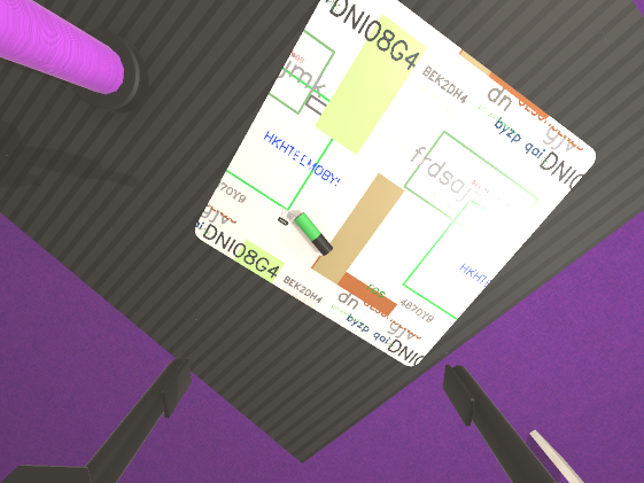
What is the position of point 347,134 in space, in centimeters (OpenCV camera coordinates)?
(3.0, -14.0, 35.5)

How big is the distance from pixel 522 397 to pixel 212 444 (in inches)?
58.06

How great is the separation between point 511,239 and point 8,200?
0.72m

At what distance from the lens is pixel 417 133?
35.7cm

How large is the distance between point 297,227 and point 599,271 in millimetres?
1362

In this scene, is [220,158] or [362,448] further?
[362,448]

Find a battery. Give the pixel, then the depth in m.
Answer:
[313,233], 0.367 m

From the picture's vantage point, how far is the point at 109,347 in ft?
3.92

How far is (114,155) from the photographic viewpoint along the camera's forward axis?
0.36 meters

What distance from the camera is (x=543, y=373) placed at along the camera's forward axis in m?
1.25

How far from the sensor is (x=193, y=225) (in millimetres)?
381

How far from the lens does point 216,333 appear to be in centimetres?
42.3

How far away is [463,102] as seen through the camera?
1.145 feet

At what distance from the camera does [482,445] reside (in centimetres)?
134.2

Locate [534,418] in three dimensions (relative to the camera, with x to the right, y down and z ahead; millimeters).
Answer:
(956, 803, 1306)

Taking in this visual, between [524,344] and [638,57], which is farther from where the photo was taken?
[524,344]

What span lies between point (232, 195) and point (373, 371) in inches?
13.74
